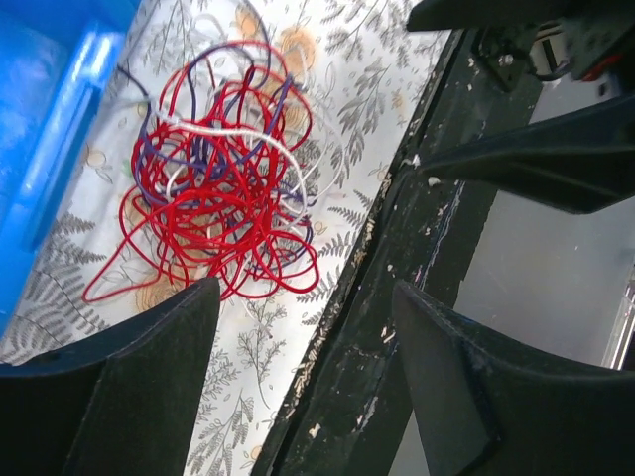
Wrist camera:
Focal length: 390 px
Question: In this picture, how far from the camera is the spot at pixel (257, 83)?
1. 46.7 inches
2. 21.8 inches
3. 10.2 inches
4. 100.1 inches
Answer: 3

Question: Is it the spot at pixel (108, 114) or the spot at pixel (627, 113) that's closer to the camera?
1. the spot at pixel (627, 113)
2. the spot at pixel (108, 114)
Answer: 1

Question: does the spot at pixel (478, 105) sit closer to the lens than the spot at pixel (170, 33) does
1. No
2. Yes
Answer: 1

Question: How far off is the spot at pixel (177, 84) from whoever took this picture?
1. 9.0 inches
2. 1.9 inches
3. 4.1 inches
Answer: 1

Question: Report the point-to-point distance between the spot at pixel (478, 105) and the spot at pixel (257, 83).
1. 9.3 inches
2. 18.9 inches
Answer: 1

Question: How far away does the spot at pixel (312, 409) sit from the point where this was shot?
1. 26.0 inches
2. 12.4 inches
Answer: 2

Question: Length of the straight line joining the spot at pixel (627, 113) and the spot at pixel (177, 84)?
1. 8.5 inches
2. 5.8 inches
Answer: 1

